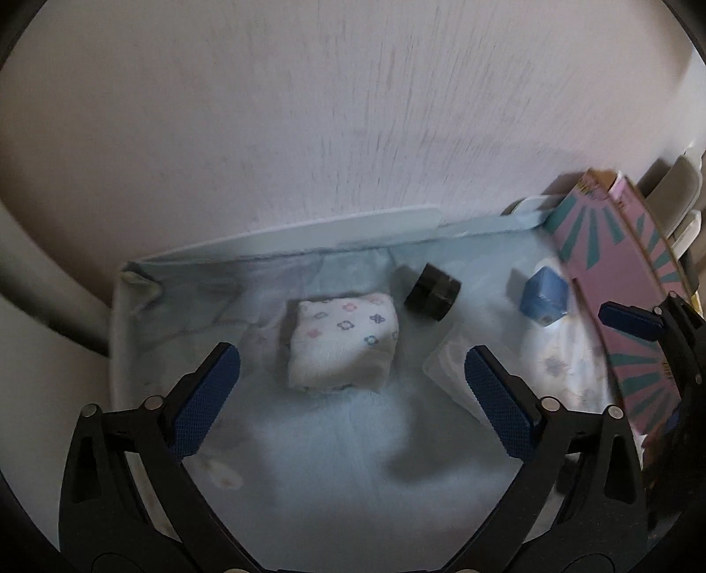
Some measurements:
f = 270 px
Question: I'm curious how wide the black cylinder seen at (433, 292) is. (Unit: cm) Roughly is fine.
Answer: around 3cm

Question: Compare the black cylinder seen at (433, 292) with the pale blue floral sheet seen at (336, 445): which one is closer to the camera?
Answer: the pale blue floral sheet

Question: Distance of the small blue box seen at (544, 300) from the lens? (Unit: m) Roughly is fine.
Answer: around 0.19m

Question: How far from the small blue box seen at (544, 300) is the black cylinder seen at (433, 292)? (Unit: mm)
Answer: around 107mm

